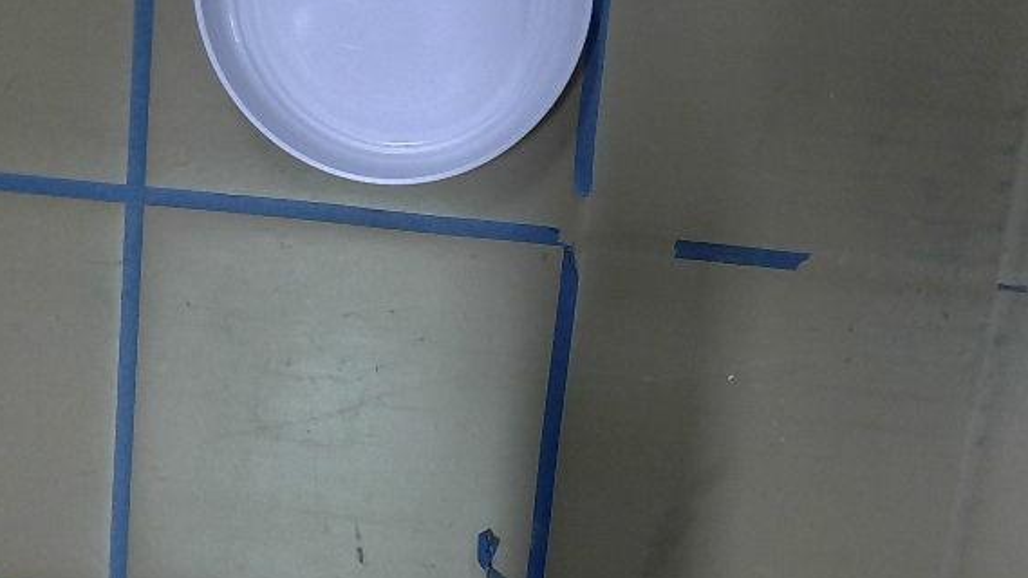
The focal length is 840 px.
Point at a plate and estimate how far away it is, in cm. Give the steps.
Position in the image: (394, 11)
Endpoints: (199, 25), (586, 25)
Size in the image = 586 - 199 = 387 px
Real size ≈ 19.5 cm
Distance from the camera = focal length · real size / size in the image = 840 · 19.5 / 387 = 42.3 cm
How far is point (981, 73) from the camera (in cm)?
45.1
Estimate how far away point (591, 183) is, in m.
0.457
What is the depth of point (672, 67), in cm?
44.9
